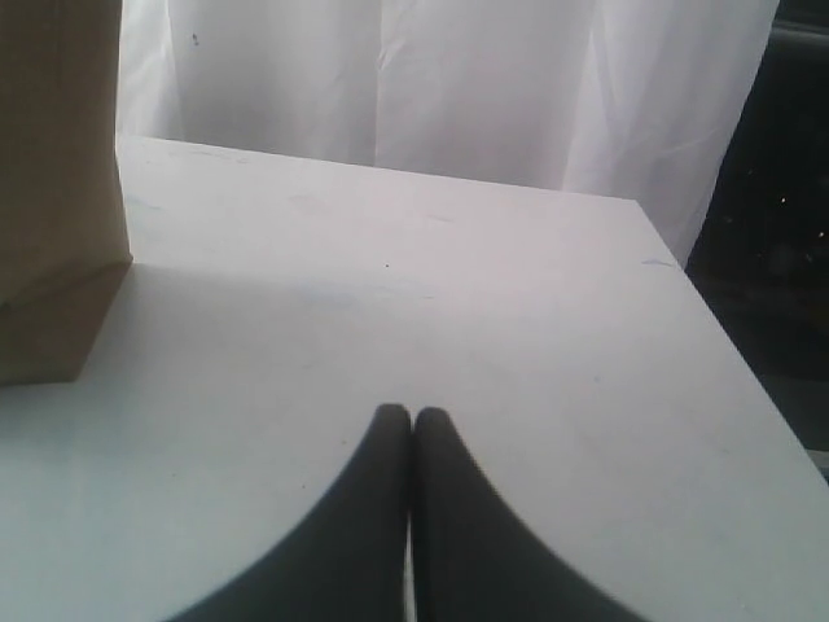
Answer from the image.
What's the distance from the claw tips to the brown paper bag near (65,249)? Give it in inches. Roughly is fine. Use a full sentence.
From the end effector fingertips to the brown paper bag it is 12 inches.
